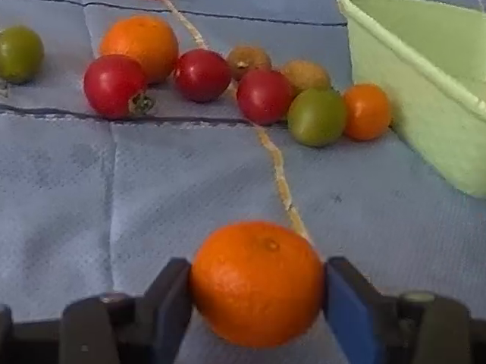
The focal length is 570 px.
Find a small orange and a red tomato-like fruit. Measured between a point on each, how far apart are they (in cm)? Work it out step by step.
Small orange: at (258, 277), depth ≈ 13.8 cm
Red tomato-like fruit: at (114, 82), depth ≈ 24.8 cm
Gap across the image ≈ 8.9 cm
Depth gap = 24.8 − 13.8 = 11.0 cm
Distance = √(gap across the image² + depth gap²) = √(8.9² + 11.0²) = 14.1 cm
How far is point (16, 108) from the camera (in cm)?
24.4
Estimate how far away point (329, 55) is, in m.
0.399
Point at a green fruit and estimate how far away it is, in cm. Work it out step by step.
Location: (317, 113)
Edge pixels: (287, 117), (346, 117)
Size in the image = 346 − 287 = 59 px
Physical size ≈ 2.9 cm
Distance = focal length × physical size / size in the image = 570 × 2.9 / 59 = 28.0 cm
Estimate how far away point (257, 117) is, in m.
0.280
